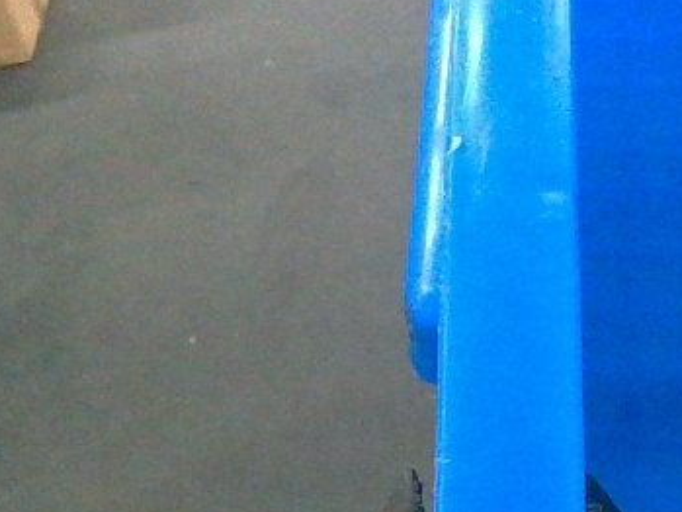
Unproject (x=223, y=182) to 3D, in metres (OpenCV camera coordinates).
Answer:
(-0.101, -0.063, 0.713)

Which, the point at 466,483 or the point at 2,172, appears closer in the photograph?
the point at 466,483

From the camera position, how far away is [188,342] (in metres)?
0.57

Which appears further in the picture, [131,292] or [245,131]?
[245,131]

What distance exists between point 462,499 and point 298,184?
630 mm

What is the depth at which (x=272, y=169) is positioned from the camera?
2.357 feet

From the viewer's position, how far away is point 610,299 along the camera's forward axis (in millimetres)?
250

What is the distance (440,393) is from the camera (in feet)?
0.26

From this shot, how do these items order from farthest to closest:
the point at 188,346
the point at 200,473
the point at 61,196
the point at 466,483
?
1. the point at 61,196
2. the point at 188,346
3. the point at 200,473
4. the point at 466,483

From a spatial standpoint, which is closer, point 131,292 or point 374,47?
point 131,292

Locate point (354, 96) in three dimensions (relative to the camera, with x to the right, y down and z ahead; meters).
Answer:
(0.015, -0.155, 0.789)

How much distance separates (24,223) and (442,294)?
0.68 metres

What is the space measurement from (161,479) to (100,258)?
24.3cm

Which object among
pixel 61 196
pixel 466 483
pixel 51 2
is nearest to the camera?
pixel 466 483

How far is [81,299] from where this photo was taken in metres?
0.62

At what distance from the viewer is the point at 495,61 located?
100 millimetres

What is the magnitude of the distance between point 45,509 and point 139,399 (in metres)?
0.09

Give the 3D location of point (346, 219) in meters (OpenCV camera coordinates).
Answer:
(0.006, -0.029, 0.653)

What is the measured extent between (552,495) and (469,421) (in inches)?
0.42

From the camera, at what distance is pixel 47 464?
504mm

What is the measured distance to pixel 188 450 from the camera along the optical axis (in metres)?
0.49

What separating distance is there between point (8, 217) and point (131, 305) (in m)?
0.19

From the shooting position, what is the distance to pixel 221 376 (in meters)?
0.54
